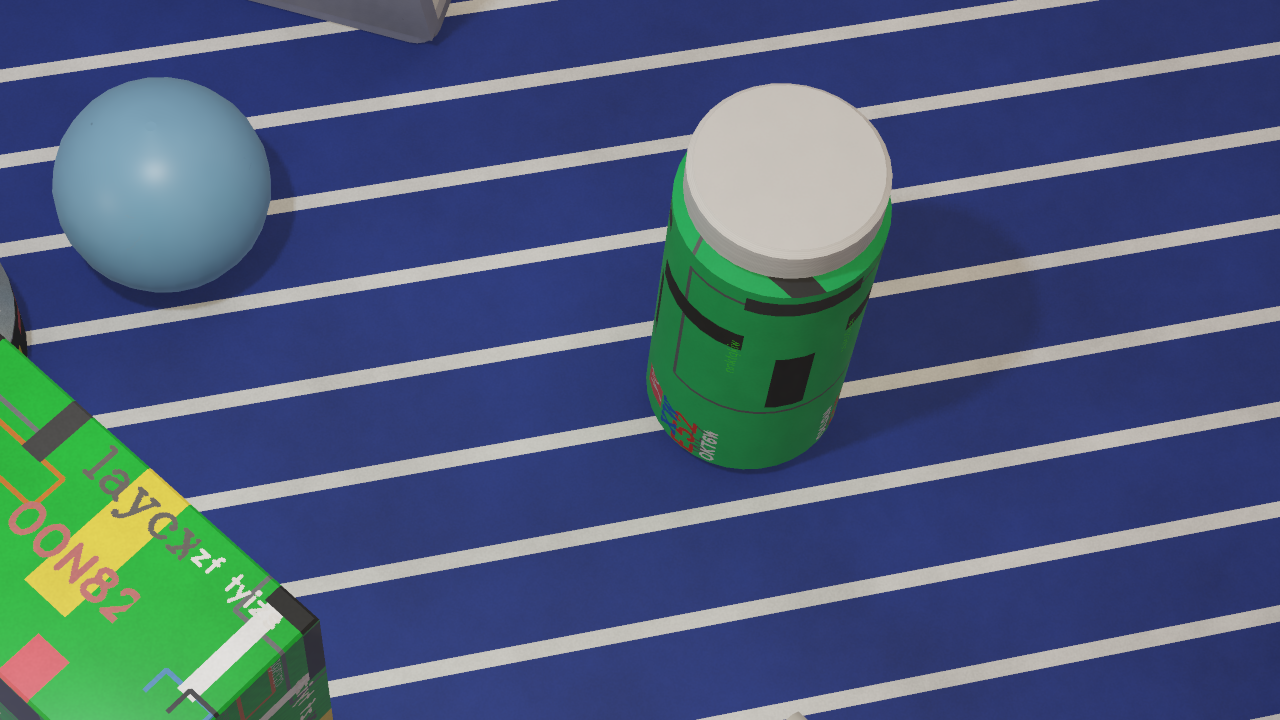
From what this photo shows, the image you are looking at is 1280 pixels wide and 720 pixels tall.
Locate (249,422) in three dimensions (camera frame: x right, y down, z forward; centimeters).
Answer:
(-13.1, 2.1, 82.8)

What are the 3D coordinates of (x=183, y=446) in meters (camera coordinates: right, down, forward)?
(-0.152, 0.029, 0.823)

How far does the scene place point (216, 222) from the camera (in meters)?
0.803

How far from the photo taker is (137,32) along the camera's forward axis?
898 millimetres

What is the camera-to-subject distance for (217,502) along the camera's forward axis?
81.4cm

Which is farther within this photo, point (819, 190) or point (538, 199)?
point (538, 199)

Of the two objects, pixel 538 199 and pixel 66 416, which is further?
pixel 538 199

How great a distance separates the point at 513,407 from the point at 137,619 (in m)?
0.287

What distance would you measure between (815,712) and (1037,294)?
0.583ft

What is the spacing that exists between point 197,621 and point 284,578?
24.0cm

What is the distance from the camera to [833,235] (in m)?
0.709

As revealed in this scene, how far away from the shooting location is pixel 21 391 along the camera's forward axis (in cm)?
58.7

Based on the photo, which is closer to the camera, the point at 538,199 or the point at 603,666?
the point at 603,666

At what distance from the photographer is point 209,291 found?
2.790 feet

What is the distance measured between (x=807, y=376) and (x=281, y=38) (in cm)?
25.5

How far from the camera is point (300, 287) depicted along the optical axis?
33.60 inches

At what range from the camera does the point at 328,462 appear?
2.701ft

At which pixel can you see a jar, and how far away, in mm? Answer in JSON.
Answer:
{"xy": [766, 273], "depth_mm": 715}
